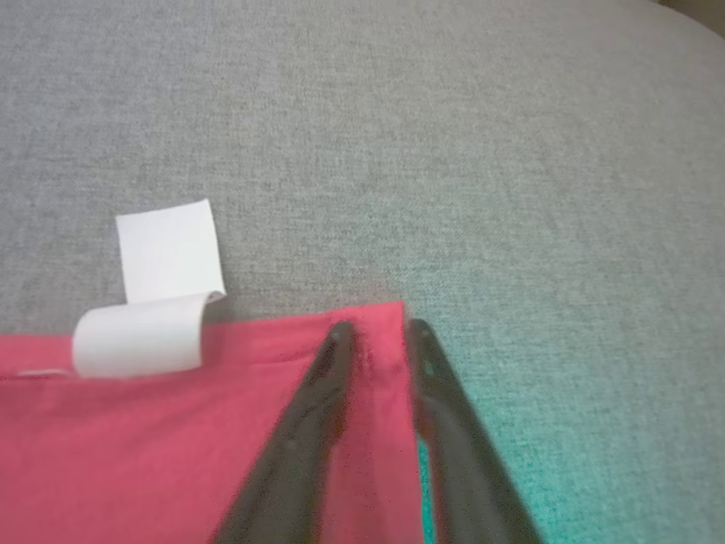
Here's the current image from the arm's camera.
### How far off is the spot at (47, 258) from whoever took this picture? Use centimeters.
9.9

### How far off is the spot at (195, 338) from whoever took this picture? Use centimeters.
8.2

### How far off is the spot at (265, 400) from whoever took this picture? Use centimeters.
8.8

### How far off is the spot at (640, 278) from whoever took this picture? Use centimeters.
12.6

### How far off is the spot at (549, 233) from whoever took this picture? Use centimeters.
12.7

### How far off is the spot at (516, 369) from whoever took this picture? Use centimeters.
10.5

